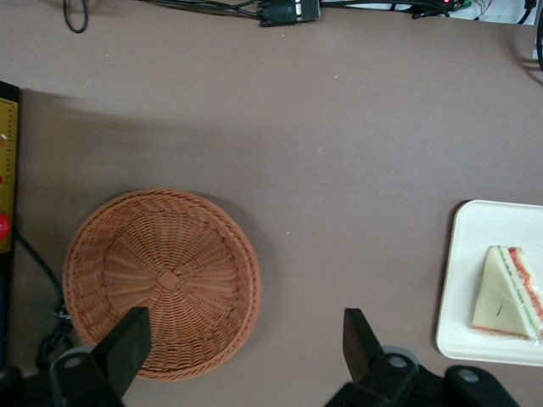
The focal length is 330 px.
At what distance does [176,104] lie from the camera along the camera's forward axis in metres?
0.510

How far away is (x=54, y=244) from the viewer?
1.740 feet

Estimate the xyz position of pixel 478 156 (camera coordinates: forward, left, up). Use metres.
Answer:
(0.518, -0.324, 0.082)

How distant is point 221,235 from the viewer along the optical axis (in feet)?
1.672

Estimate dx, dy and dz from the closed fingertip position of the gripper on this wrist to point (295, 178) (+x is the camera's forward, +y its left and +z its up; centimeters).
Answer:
(35.8, -4.7, 9.9)

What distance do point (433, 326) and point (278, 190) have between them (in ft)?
1.134

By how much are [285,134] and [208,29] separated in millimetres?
198

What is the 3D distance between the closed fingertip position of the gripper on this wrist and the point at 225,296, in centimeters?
37.8

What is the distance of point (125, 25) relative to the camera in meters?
0.498

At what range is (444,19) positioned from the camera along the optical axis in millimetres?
498

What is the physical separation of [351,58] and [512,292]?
1.385 ft

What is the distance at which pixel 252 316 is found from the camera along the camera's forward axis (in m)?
0.483

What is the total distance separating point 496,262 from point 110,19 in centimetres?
70.9

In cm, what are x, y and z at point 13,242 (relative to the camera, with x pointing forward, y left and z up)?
(52.7, 41.8, -5.5)

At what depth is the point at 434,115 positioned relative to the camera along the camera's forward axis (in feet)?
1.680

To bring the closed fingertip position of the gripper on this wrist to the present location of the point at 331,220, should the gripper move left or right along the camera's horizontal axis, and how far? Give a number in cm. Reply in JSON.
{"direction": "right", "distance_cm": 10.4}

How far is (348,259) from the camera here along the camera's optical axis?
1.752 feet

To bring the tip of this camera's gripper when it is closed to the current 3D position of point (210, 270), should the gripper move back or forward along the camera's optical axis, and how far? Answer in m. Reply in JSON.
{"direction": "forward", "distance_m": 0.355}

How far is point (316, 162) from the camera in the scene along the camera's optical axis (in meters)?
0.519

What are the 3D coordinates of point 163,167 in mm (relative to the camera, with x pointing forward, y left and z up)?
(518, 174, 64)

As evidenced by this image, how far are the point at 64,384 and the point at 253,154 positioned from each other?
44.5cm

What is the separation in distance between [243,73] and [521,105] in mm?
436
